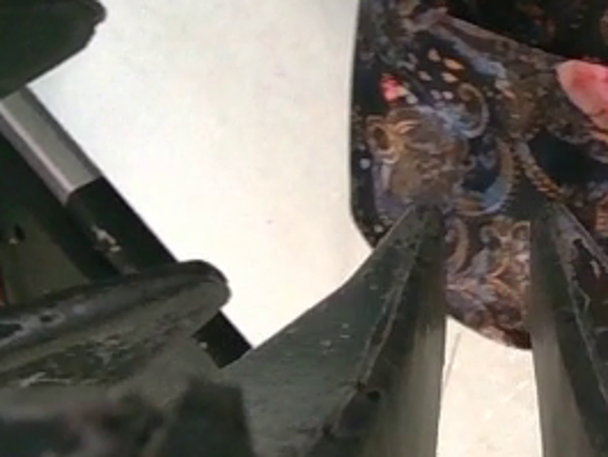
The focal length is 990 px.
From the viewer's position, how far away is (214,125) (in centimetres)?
27.5

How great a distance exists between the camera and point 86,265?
1.118ft

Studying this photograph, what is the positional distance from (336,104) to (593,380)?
163 mm

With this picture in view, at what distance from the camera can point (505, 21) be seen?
0.514 ft

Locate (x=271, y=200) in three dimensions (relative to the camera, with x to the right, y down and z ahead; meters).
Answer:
(-0.008, -0.008, 0.272)

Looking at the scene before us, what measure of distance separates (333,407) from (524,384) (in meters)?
0.166

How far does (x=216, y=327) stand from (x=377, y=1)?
0.168 m

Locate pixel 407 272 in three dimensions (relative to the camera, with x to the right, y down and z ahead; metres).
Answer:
(0.012, 0.005, 0.113)

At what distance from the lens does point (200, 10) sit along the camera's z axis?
258 mm

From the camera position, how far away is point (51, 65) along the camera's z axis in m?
0.202

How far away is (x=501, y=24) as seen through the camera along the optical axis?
157 mm

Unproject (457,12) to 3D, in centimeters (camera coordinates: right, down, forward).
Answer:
(2.6, -3.7, 16.7)

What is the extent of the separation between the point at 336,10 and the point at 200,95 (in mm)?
62

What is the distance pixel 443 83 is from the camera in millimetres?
162

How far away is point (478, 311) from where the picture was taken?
0.535 feet

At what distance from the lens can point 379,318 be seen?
0.100m

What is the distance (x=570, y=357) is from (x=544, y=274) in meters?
0.032
